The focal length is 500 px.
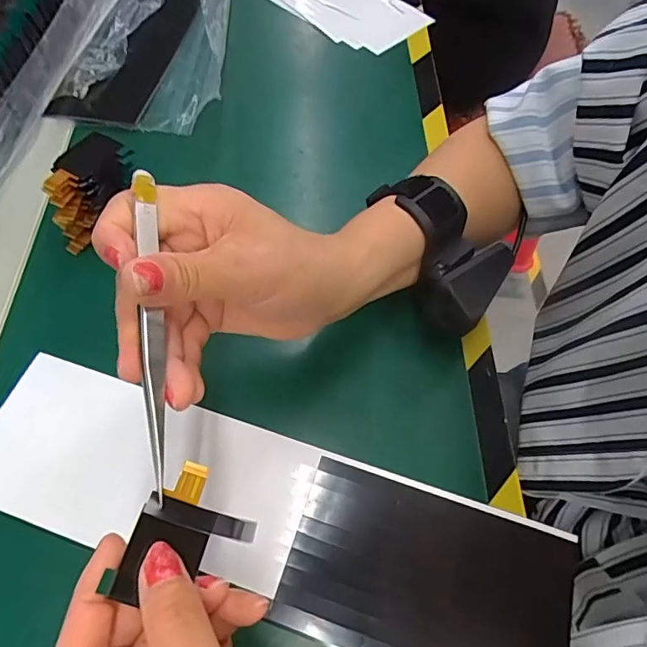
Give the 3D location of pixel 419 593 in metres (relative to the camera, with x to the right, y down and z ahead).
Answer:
(0.074, 0.209, 0.389)

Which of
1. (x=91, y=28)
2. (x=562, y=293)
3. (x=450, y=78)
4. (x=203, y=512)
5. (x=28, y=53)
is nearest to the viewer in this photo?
(x=203, y=512)

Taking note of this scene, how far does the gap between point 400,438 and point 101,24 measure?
0.46 metres

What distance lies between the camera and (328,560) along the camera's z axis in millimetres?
404

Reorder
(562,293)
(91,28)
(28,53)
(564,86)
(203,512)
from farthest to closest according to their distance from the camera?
(91,28)
(28,53)
(562,293)
(564,86)
(203,512)

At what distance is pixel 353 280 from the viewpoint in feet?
0.77

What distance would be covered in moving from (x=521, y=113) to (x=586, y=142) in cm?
5.0

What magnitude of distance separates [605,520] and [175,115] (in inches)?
16.91

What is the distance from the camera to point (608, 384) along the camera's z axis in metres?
0.27

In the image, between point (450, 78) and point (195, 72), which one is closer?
point (195, 72)

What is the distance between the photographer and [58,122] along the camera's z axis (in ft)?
1.29

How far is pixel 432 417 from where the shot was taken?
296 mm

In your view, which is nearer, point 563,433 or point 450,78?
point 563,433

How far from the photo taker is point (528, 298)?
48.40 inches

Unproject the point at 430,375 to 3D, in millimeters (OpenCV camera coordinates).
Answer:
(64, 31, 299)

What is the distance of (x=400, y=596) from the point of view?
0.39 metres

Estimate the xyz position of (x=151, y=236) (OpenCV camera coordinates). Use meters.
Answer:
(-0.070, -0.036, 0.201)

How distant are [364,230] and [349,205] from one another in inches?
14.36

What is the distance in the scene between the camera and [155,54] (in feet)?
1.56

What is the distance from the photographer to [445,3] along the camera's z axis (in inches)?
28.91

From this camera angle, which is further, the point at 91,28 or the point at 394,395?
the point at 91,28

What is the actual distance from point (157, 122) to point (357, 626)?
42.6 cm

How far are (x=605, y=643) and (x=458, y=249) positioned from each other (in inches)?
8.36
